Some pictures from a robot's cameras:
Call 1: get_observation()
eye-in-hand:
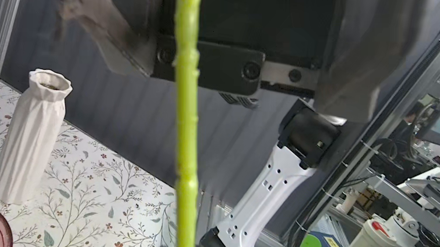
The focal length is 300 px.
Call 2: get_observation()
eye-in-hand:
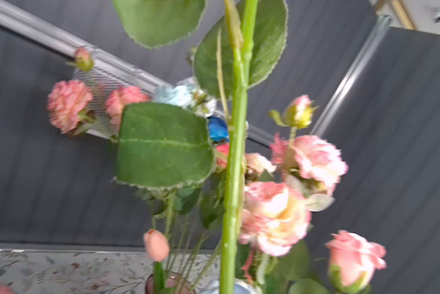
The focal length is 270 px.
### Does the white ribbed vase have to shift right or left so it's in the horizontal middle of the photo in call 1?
right

